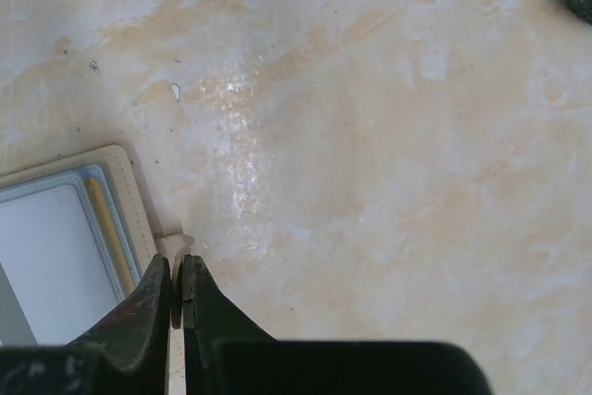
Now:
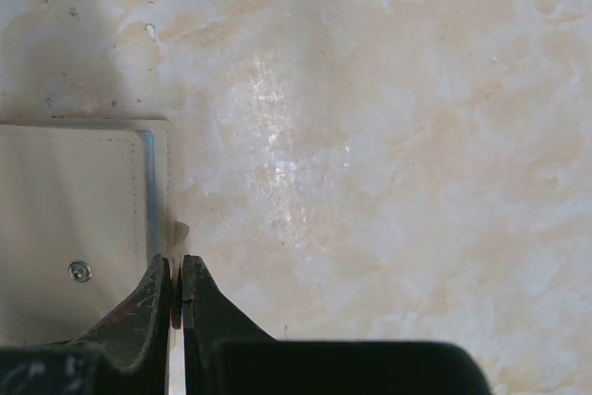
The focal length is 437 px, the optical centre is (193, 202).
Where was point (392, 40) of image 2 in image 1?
[413, 116]
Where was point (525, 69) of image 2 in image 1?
[530, 150]
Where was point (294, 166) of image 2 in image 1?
[309, 234]
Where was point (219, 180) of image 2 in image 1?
[233, 246]
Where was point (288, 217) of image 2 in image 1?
[299, 284]
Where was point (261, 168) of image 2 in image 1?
[277, 235]
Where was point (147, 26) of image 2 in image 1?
[172, 86]
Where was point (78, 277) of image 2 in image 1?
hidden
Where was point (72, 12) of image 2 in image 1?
[94, 66]
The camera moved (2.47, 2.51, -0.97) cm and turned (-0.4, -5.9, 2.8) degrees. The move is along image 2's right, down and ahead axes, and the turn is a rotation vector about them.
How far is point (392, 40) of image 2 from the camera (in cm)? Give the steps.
Same point in image 1: (413, 116)
Lens distortion: small
With the camera's turn undone = (413, 116) rotated by (0.4, 5.9, -2.8) degrees = (468, 95)
Parallax in x = 468 - 392 = 76 px
Pixels from centre = 468 - 193 = 275 px
Depth = (focal length * move right - pixels from centre * move ahead) / parallax = (437 * 2.47 - 275 * (-0.97)) / 76 = (1079.39 - (-266.75)) / 76 = 1346.14 / 76 = 17.7 cm
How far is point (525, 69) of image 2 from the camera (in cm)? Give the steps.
Same point in image 1: (530, 150)
Lens distortion: small
With the camera's turn undone = (530, 150) rotated by (0.4, 5.9, -2.8) degrees = (605, 123)
Parallax in x = 605 - 525 = 80 px
Pixels from centre = 605 - 193 = 412 px
Depth = (focal length * move right - pixels from centre * move ahead) / parallax = (437 * 2.47 - 412 * (-0.97)) / 80 = (1079.39 - (-399.64)) / 80 = 1479.03 / 80 = 18.5 cm
